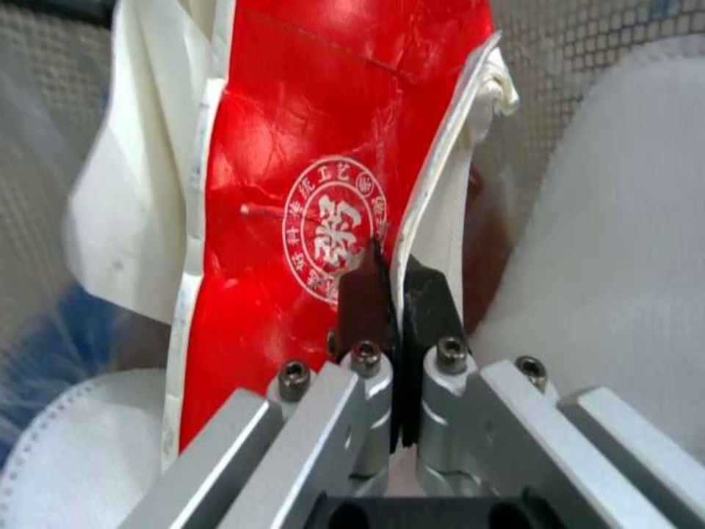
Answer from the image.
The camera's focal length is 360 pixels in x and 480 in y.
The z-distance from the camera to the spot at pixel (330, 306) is 13.6 centimeters.
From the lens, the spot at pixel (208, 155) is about 13.2 centimeters away.
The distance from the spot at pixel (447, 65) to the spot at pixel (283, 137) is 6.4 centimeters.
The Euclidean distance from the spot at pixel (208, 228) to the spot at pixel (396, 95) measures 8.0 centimeters.
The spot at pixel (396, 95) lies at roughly 13.5 centimeters from the camera.
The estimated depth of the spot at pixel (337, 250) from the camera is 13.7 centimeters.
